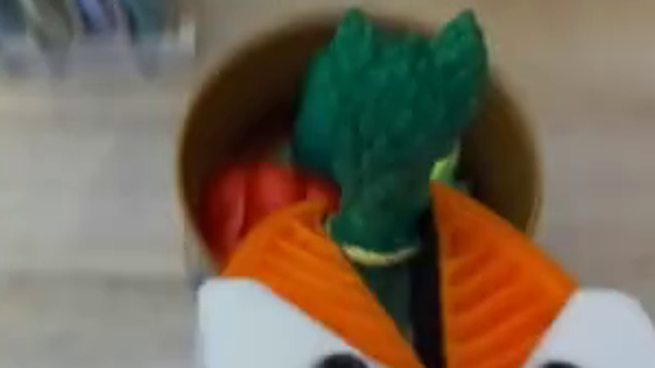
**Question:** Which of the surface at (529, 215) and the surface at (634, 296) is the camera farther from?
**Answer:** The surface at (634, 296) is farther.

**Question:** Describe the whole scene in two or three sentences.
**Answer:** A gripper with orange ribbed fingers and white mounts reaches in from the bottom of the picture, around a dark green, bumpy-looking object. Behind it is a round brownish container with something red inside, resting on a light wood-like surface. The image is blurry, and part of a clear item can be seen in the top left corner.

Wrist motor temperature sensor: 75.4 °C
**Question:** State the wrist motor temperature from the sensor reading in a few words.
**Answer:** 75.4 °C

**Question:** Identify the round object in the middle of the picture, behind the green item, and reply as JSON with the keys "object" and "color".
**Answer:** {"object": "round open container", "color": "brown"}

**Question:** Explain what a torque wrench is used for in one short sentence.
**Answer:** A torque wrench is used to tighten bolts or nuts to a set torque.

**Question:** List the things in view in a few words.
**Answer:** Orange-and-white gripper, green bumpy object, red item, round container, light surface, clear item

